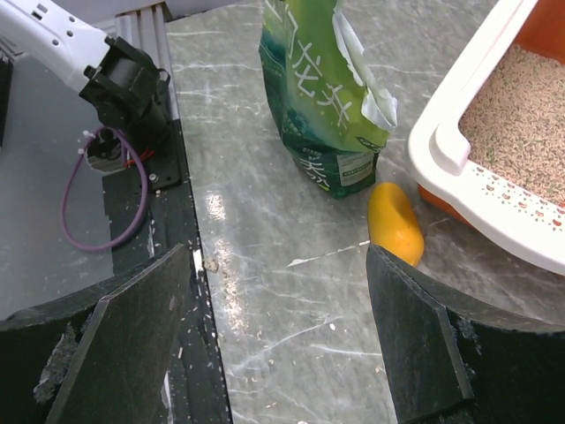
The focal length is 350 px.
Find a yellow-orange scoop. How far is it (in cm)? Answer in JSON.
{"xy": [394, 223], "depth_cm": 40.6}
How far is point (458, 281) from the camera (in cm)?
40.9
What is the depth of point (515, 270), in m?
0.407
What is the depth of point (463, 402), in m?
0.068
